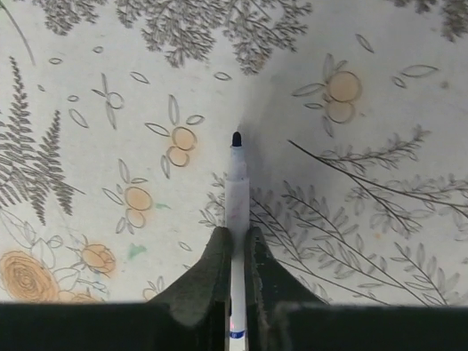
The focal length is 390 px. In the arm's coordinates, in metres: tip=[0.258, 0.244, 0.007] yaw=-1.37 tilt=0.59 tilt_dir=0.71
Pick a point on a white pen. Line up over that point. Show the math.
White pen: pixel (236, 183)
Where the gripper would land: (242, 230)
Error right in the picture ≈ -0.001 m
Error up in the picture ≈ 0.023 m
Picture right, in the arm's axes = (cos(yaw), sin(yaw)) = (cos(-1.37), sin(-1.37)) = (0.199, -0.980)
Picture up, in the arm's axes = (-sin(yaw), cos(yaw)) = (0.980, 0.199)
Move = error right * picture right + error up * picture up = -0.001 * (0.199, -0.980) + 0.023 * (0.980, 0.199) = (0.022, 0.006) m
New position = tip + move = (0.258, 0.244) + (0.022, 0.006) = (0.280, 0.250) m
Length of the move = sqrt(0.022^2 + 0.006^2) = 0.023 m
Lined up already (within 0.02 m)? 0.023 >= 0.02, so no
